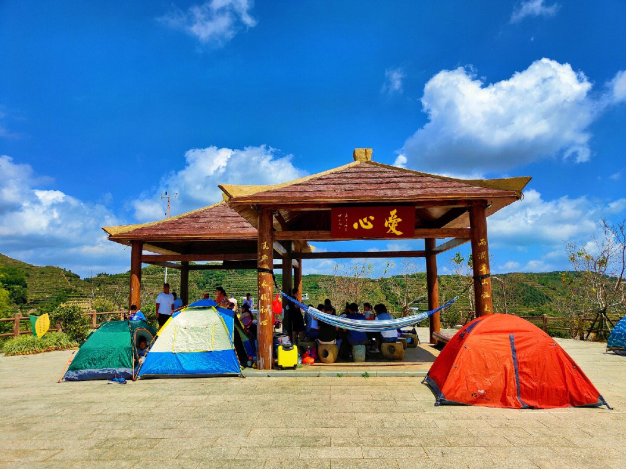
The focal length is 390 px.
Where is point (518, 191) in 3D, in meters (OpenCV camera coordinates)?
(4.03, -0.84, 7.66)

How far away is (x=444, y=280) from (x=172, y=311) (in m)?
31.5

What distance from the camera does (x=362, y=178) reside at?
342 inches

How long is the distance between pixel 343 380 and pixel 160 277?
3658 cm

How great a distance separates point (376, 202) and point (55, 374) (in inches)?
305

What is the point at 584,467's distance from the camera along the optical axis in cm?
347

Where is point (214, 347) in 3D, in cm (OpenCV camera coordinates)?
(-193, 221, 763)

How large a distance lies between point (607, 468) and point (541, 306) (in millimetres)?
33647

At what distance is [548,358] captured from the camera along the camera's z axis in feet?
18.0

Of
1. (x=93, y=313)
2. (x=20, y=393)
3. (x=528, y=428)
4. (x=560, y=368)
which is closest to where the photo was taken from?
(x=528, y=428)

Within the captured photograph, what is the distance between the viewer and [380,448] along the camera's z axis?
399 cm

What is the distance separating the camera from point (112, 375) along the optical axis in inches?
293

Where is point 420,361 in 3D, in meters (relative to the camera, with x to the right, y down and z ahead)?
(2.37, 2.81, 8.65)

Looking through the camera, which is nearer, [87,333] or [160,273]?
[87,333]

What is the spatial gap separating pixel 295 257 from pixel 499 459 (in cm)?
954

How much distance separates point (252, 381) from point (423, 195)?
4.81 m

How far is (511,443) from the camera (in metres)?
4.06

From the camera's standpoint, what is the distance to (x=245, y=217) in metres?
8.85

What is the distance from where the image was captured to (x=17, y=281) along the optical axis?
37.5 meters

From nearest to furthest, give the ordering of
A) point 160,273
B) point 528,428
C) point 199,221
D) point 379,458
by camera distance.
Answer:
1. point 379,458
2. point 528,428
3. point 199,221
4. point 160,273

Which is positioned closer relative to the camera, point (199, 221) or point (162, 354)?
point (162, 354)

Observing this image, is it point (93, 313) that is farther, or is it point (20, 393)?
point (93, 313)

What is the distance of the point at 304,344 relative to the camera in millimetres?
9336
